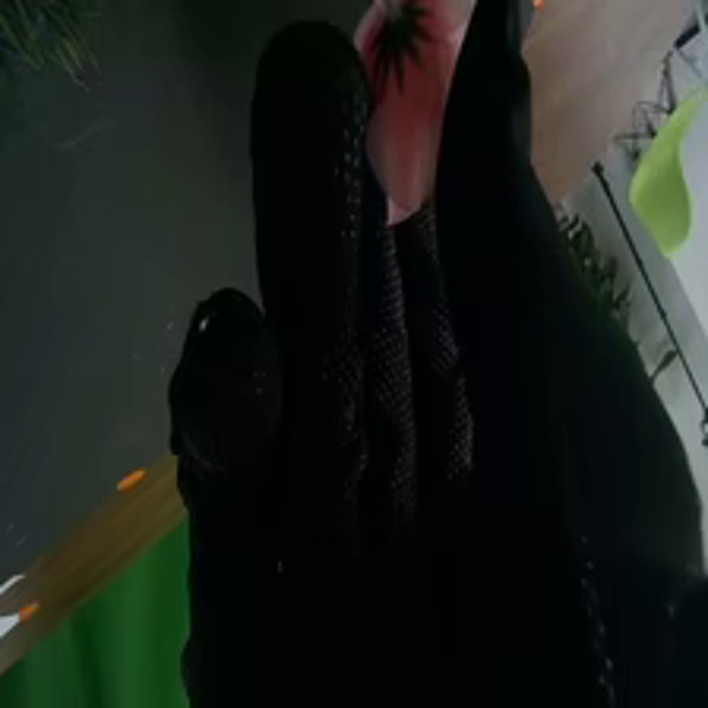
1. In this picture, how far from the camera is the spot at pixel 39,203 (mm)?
117 mm
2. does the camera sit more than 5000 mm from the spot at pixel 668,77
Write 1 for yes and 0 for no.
0
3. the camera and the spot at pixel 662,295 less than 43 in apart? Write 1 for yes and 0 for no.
0
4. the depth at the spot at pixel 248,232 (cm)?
18.1 cm
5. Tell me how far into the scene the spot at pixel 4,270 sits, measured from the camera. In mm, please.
124 mm
